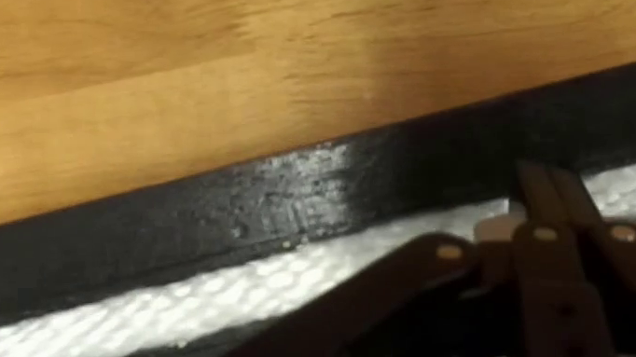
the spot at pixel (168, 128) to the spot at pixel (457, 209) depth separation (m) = 0.066
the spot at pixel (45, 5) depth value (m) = 0.253
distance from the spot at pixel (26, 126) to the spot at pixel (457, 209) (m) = 0.160
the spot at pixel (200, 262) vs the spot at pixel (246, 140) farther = spot at pixel (246, 140)
